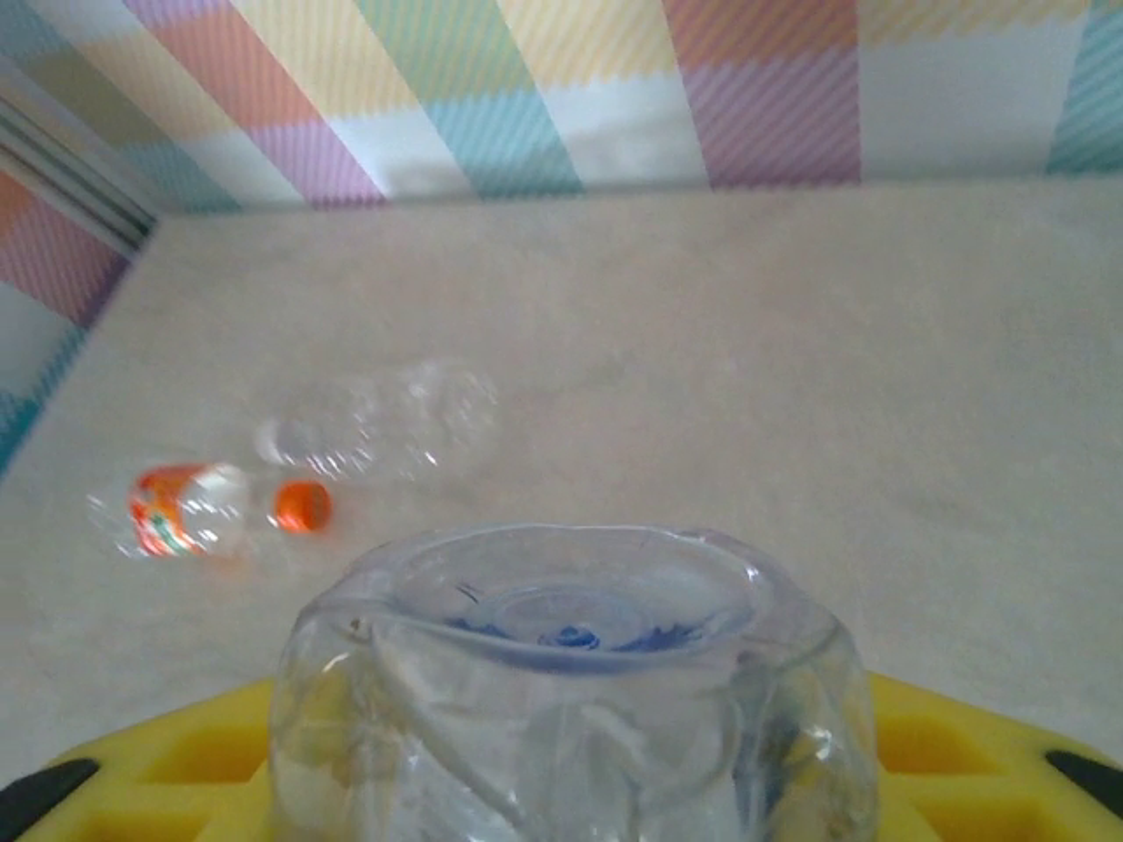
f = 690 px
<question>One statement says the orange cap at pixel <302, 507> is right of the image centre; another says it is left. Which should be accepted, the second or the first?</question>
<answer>The second</answer>
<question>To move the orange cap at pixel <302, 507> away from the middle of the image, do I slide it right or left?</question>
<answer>Left</answer>
